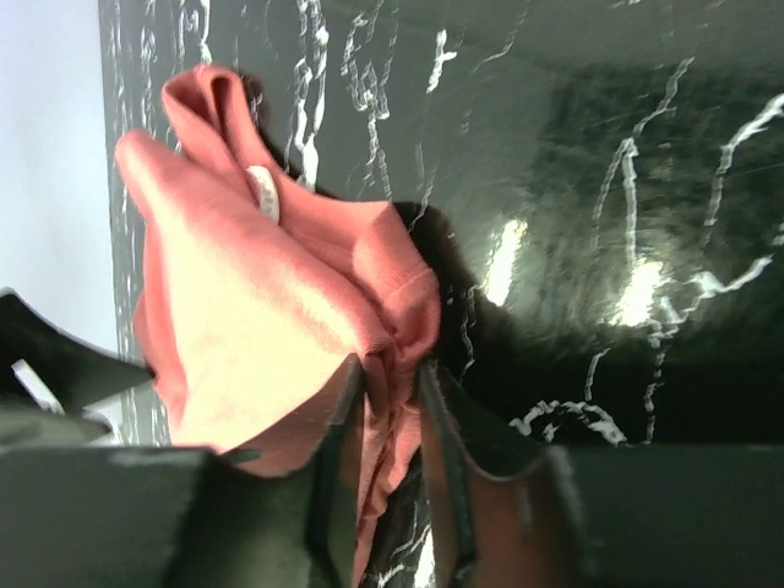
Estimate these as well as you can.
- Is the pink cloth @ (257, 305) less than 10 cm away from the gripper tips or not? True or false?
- true
